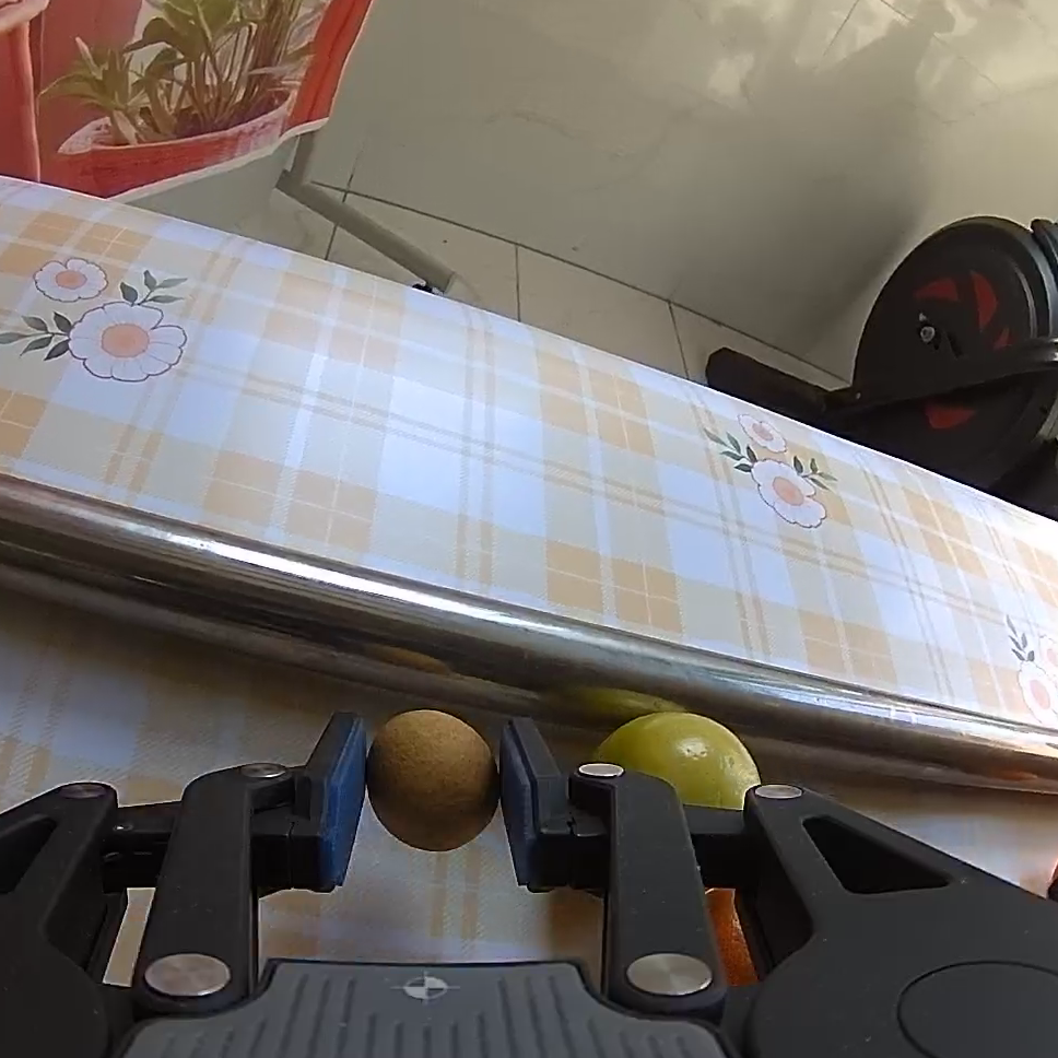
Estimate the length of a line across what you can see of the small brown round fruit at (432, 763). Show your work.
True span: about 2.5 cm
Opposite edges: (432, 709), (432, 850)
Span in pixels = 850 - 709 = 141 px
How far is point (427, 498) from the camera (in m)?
0.254
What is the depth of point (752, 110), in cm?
108.0
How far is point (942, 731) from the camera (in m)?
0.229
